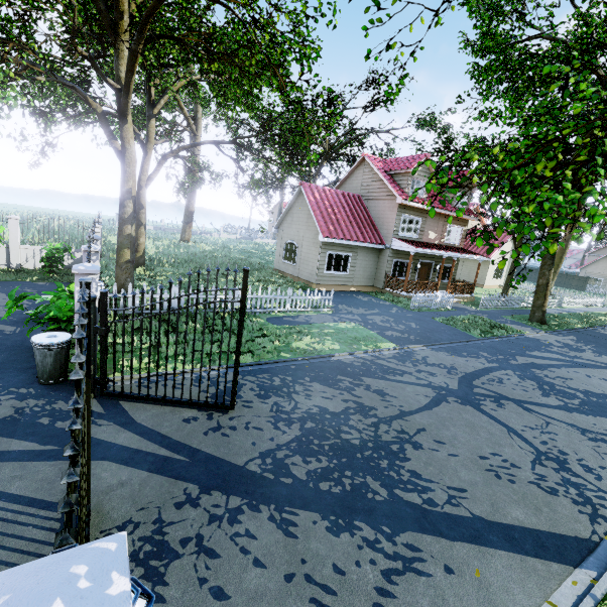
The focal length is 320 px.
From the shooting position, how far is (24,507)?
13.1ft

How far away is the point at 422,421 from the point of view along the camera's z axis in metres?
7.23

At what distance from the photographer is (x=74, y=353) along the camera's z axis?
811 cm

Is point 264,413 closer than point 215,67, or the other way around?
point 264,413

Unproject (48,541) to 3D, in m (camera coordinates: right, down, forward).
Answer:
(-2.85, 2.67, 3.64)

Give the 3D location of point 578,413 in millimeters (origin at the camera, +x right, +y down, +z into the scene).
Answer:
(7357, 2946, 8738)

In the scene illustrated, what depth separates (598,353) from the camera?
15427mm

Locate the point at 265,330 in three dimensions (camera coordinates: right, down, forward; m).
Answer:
(-1.37, 0.96, 11.74)

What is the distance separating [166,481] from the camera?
467cm

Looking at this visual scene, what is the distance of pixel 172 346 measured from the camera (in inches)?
367

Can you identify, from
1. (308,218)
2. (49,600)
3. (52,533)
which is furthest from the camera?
(308,218)

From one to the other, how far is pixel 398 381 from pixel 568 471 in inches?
153

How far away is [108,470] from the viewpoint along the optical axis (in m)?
4.72

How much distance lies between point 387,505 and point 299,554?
157cm

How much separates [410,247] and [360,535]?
18367 millimetres

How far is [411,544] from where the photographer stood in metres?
4.26

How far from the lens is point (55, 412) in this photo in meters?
5.78

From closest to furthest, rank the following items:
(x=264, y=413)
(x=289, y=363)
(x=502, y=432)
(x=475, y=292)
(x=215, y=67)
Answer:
(x=264, y=413)
(x=502, y=432)
(x=289, y=363)
(x=215, y=67)
(x=475, y=292)

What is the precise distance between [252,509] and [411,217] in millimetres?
21235

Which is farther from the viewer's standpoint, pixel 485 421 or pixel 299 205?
pixel 299 205

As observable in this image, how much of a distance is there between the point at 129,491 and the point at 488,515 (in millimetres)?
5207

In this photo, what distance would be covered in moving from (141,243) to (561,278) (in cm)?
6395

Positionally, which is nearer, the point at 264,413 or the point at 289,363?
the point at 264,413
